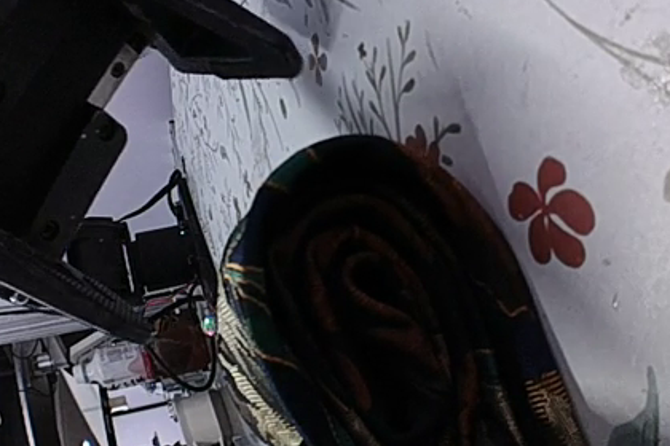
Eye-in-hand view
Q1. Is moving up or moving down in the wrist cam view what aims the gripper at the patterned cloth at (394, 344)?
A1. up

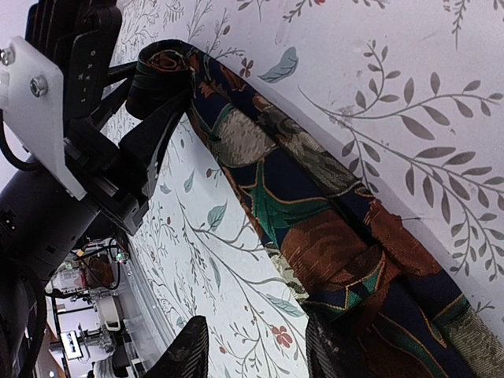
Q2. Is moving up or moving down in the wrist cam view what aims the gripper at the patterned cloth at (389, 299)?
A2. up

